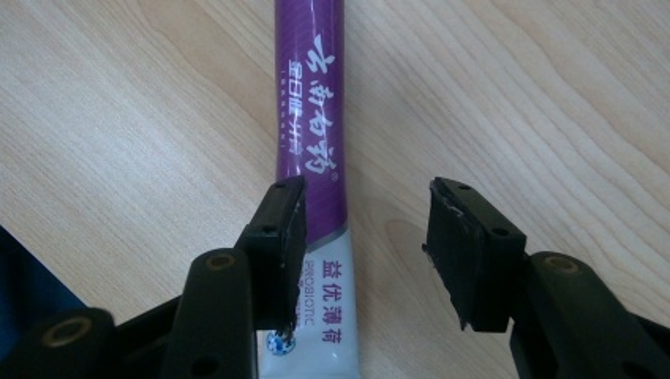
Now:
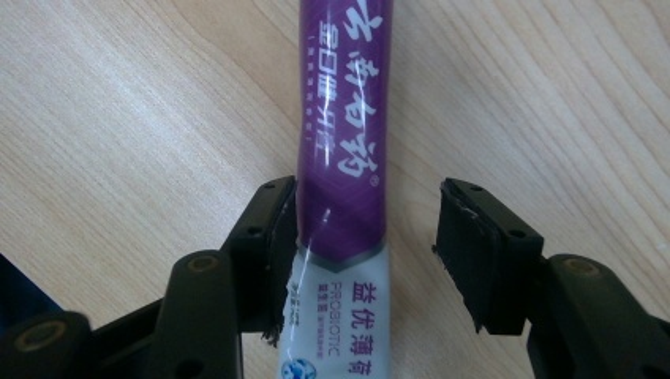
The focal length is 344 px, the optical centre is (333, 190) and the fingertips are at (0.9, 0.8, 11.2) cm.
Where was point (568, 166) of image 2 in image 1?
[493, 166]
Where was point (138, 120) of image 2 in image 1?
[149, 139]
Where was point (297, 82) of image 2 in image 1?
[275, 107]
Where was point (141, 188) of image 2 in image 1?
[150, 195]
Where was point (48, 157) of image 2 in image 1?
[75, 171]
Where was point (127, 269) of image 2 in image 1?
[136, 263]
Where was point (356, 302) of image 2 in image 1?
[326, 278]
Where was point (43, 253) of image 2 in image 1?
[66, 251]
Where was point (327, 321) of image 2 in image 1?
[303, 295]
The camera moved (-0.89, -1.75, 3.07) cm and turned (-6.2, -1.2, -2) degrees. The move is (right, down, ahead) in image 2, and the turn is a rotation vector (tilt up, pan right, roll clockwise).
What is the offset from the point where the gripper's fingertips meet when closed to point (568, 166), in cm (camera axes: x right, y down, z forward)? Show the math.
In image 1: (493, 166)
Lens distortion: small
Corrected for the turn = (493, 166) rotated by (6.2, 1.2, 2) degrees = (505, 134)
Parallax in x = 505 - 568 = -63 px
Pixels from centre = 505 - 333 = 172 px
Depth = (focal length * move right - pixels from centre * move ahead) / parallax = (344 * (-0.89) - 172 * 3.07) / (-63) = (-306.16 - 528.04) / (-63) = -834.2 / (-63) = 13.2 cm
Right of the camera = (x - centre x) * depth / focal length = (568 - 333) * 13.2 / 344 = 9.0 cm
Down from the camera = (y - centre y) * depth / focal length = (166 - 190) * 13.2 / 344 = -0.9 cm
From the fingertips = (right, down, depth) - fingertips = (9.0, -0.9, 13.2) - (0.9, 0.8, 11.2) = (8.1, -1.7, 2.0) cm
Between the fingers? no
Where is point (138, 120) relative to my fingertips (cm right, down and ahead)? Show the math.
In image 1: (149, 139)
Lens distortion: small
Corrected for the turn = (149, 139) rotated by (6.2, 1.2, 2) degrees = (157, 95)
Parallax in y = 95 - 120 = -25 px
Pixels from centre = 95 - 190 = -95 px
Depth = (focal length * move down - pixels from centre * move ahead) / parallax = (344 * (-1.75) - (-95) * 3.07) / (-25) = (-602 - (-291.65)) / (-25) = -310.35 / (-25) = 12.4 cm
Right of the camera = (x - centre x) * depth / focal length = (138 - 333) * 12.4 / 344 = -7.0 cm
Down from the camera = (y - centre y) * depth / focal length = (120 - 190) * 12.4 / 344 = -2.5 cm
From the fingertips = (right, down, depth) - fingertips = (-7.0, -2.5, 12.4) - (0.9, 0.8, 11.2) = (-7.9, -3.3, 1.2) cm
Between the fingers? no
